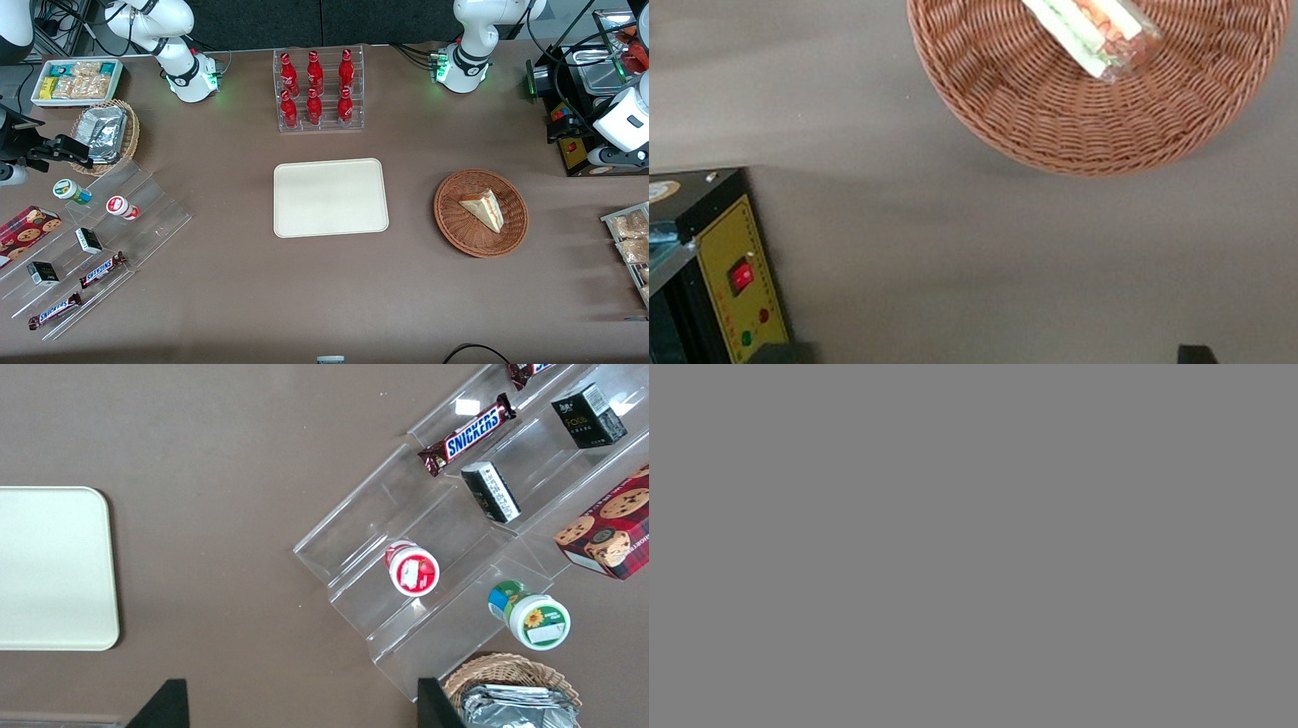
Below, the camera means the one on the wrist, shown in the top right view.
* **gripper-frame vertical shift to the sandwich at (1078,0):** Up: 106 mm
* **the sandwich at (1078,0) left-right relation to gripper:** Right
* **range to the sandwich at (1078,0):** 453 mm
